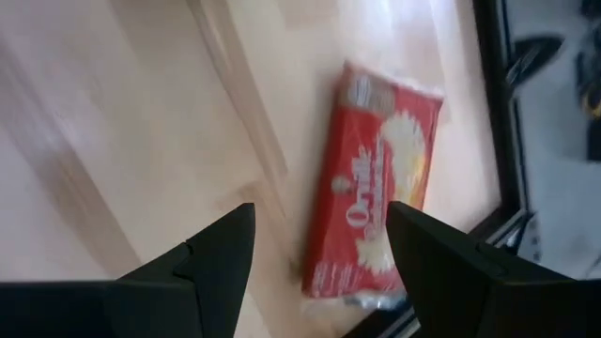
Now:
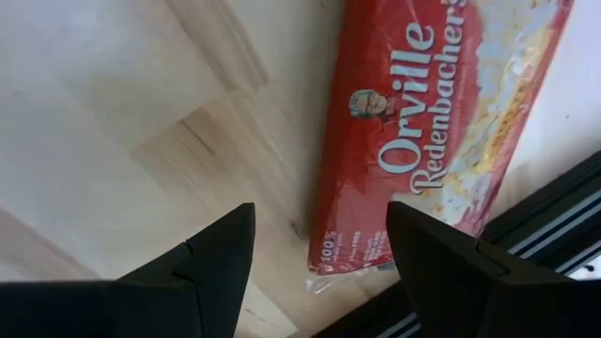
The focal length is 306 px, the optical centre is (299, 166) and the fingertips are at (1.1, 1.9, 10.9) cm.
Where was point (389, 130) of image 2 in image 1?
[351, 200]
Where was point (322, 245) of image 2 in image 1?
[313, 274]
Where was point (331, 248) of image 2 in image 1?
[319, 276]
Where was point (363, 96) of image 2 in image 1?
[338, 179]
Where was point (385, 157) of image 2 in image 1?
[350, 215]
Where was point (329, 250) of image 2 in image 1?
[317, 277]
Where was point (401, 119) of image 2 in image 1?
[357, 195]
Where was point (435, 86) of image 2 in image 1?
[373, 178]
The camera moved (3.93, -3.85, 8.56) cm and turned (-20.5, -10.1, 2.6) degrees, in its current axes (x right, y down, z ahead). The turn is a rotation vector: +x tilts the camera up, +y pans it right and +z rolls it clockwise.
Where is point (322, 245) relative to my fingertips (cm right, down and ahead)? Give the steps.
Same point in image 1: (313, 274)
Lens distortion: small
Without the rotation = (313, 274) rotated by (20.5, 10.1, -2.6) degrees = (369, 159)
Shift in y = 159 − 245 = -86 px
Pixels from centre = 159 − 166 = -7 px
Depth = (focal length × move down − pixels from centre × move ahead) / shift = (306 × (-3.85) − (-7) × 8.56) / (-86) = (-1178.1 − (-59.92)) / (-86) = -1118.18 / (-86) = 13.0 cm
Right of the camera = (x − centre x) × depth / focal length = (322 − 299) × 13.0 / 306 = 1.0 cm
Down from the camera = (y − centre y) × depth / focal length = (245 − 166) × 13.0 / 306 = 3.4 cm
Offset = (right, down, depth) − fingertips = (1.0, 3.4, 13.0) − (1.1, 1.9, 10.9) = (-0.1, 1.5, 2.1) cm
Between the fingers? no
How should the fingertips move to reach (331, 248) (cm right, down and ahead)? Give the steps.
Same point in image 1: (319, 276)
Lens distortion: small
Without the rotation = (319, 276) rotated by (20.5, 10.1, -2.6) degrees = (374, 161)
Shift in y = 161 − 248 = -87 px
Pixels from centre = 161 − 166 = -5 px
Depth = (focal length × move down − pixels from centre × move ahead) / shift = (306 × (-3.85) − (-5) × 8.56) / (-87) = (-1178.1 − (-42.8)) / (-87) = -1135.3 / (-87) = 13.0 cm
Right of the camera = (x − centre x) × depth / focal length = (331 − 299) × 13.0 / 306 = 1.4 cm
Down from the camera = (y − centre y) × depth / focal length = (248 − 166) × 13.0 / 306 = 3.5 cm
Offset = (right, down, depth) − fingertips = (1.4, 3.5, 13.0) − (1.1, 1.9, 10.9) = (0.3, 1.6, 2.1) cm
Between the fingers? no
